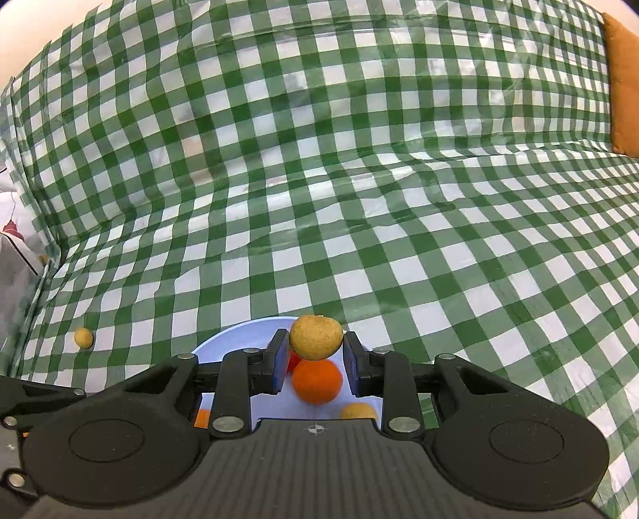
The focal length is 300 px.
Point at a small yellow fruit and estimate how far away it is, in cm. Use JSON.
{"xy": [316, 335], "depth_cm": 13.2}
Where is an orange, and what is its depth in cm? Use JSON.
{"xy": [316, 381], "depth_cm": 20.7}
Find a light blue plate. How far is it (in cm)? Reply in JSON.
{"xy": [251, 334], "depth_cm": 25.4}
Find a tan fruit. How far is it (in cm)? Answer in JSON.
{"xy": [358, 409], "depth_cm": 19.3}
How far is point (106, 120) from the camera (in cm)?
35.1
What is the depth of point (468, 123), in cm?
44.6
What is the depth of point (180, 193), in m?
0.451
